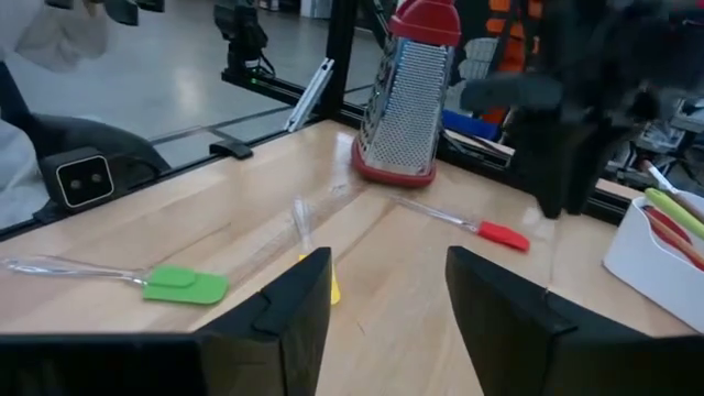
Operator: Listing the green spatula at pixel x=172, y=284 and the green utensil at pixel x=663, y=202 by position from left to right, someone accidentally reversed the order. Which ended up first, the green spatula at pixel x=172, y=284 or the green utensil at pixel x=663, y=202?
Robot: The green utensil
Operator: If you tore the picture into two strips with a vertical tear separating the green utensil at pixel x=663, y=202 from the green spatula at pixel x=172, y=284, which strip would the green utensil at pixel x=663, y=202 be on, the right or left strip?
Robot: Right
